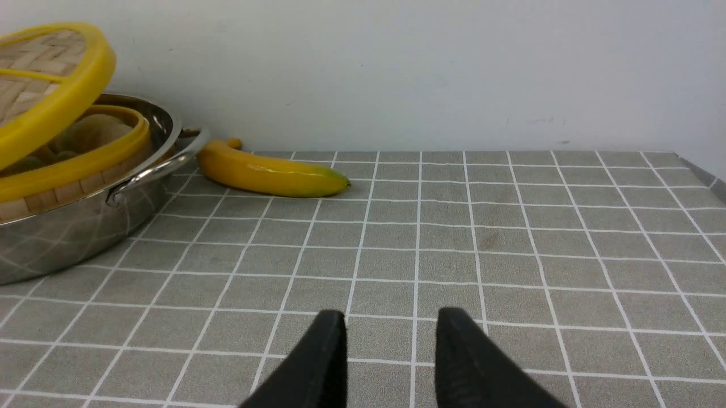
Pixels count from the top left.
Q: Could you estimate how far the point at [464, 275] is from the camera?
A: 15.7 inches.
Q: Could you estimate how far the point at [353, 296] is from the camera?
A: 15.1 inches.
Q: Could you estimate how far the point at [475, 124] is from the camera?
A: 22.8 inches.
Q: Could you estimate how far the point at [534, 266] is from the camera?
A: 15.9 inches.
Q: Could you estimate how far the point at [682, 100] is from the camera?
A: 21.3 inches.
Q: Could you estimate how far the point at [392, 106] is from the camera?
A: 22.6 inches.
